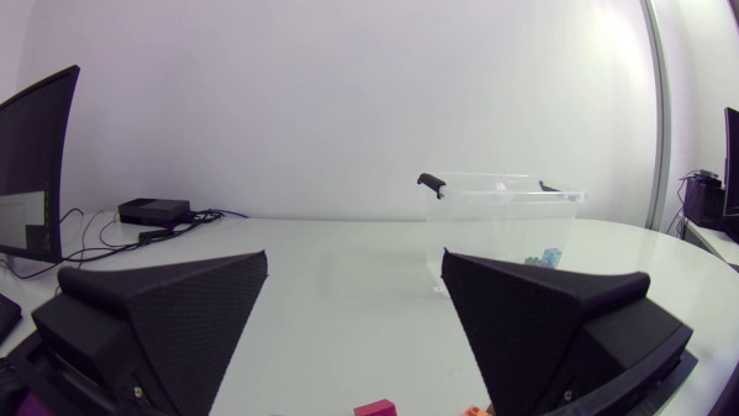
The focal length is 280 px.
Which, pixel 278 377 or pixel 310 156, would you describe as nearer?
pixel 278 377

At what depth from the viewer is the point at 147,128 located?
695 millimetres

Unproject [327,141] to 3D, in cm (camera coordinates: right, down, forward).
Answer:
(-11.5, -18.4, 75.1)

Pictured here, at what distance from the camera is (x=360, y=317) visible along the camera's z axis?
37.9cm

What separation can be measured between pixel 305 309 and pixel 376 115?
54.5cm

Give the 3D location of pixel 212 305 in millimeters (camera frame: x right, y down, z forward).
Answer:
(-42, 28, 65)

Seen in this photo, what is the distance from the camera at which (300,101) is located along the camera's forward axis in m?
0.715

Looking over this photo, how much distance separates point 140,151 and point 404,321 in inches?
38.18

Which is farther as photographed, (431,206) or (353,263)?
(353,263)

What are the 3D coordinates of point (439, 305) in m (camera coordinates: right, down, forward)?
(0.110, 0.152, 0.409)

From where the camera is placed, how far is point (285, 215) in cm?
80.5

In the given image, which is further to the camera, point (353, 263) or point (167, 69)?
point (167, 69)

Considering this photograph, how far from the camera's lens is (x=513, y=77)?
0.717 metres

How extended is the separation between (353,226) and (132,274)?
2.369ft

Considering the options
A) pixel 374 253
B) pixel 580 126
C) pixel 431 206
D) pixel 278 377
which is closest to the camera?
pixel 278 377

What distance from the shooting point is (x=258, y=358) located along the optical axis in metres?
0.280

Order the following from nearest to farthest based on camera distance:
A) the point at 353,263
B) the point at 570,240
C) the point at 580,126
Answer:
the point at 353,263
the point at 570,240
the point at 580,126

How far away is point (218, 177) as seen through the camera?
2.497 feet

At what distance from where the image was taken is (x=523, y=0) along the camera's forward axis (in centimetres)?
63.4

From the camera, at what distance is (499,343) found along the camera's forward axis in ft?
0.222

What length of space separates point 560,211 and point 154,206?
0.997m

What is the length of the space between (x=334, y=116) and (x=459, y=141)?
0.364 meters

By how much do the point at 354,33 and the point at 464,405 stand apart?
0.824 meters
